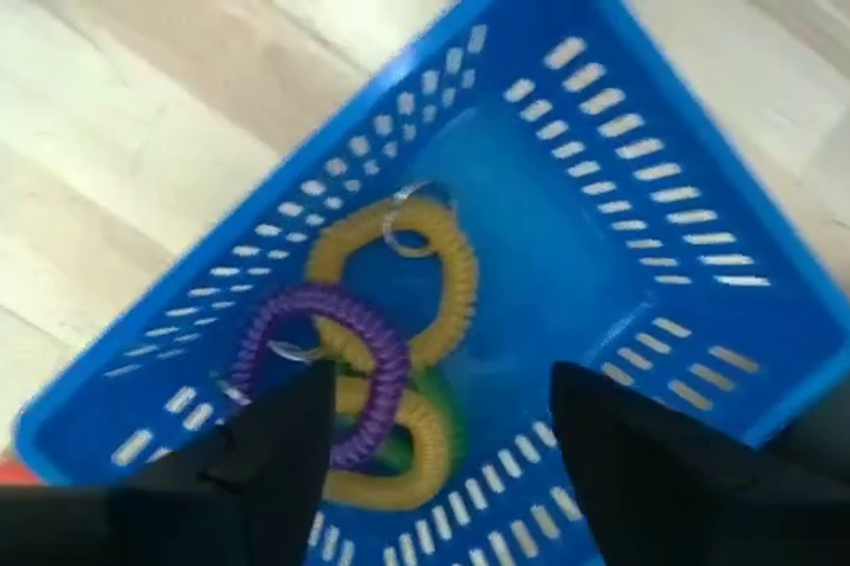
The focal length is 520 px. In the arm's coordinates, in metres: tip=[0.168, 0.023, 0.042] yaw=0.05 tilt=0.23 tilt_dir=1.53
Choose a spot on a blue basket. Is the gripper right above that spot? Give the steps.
Blue basket: pixel (654, 280)
Going straight down, the gripper lands at: (428, 332)
Error right in the picture ≈ 0.070 m
Error up in the picture ≈ 0.015 m
Picture right, in the arm's axes = (cos(yaw), sin(yaw)) = (cos(0.05), sin(0.05)) = (0.999, 0.050)
Picture up, in the arm's axes = (-sin(yaw), cos(yaw)) = (-0.050, 0.999)
Move = error right × picture right + error up × picture up = 0.070 × (0.999, 0.050) + 0.015 × (-0.050, 0.999) = (0.069, 0.018) m
New position = tip + move = (0.168, 0.023) + (0.069, 0.018) = (0.237, 0.041) m
Length of the move = √(0.069² + 0.018²) = 0.071 m
Lined up (within 0.02 m)? 0.071 ≥ 0.02, so no
